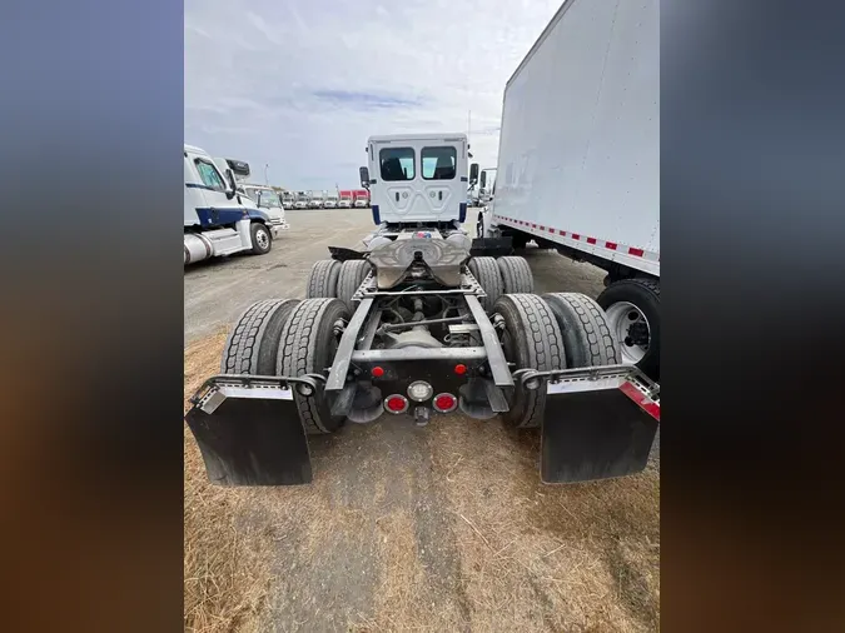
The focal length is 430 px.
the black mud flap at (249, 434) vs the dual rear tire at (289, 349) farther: the dual rear tire
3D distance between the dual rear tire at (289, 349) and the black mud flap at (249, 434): 0.60 m
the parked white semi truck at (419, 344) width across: 2.37 m
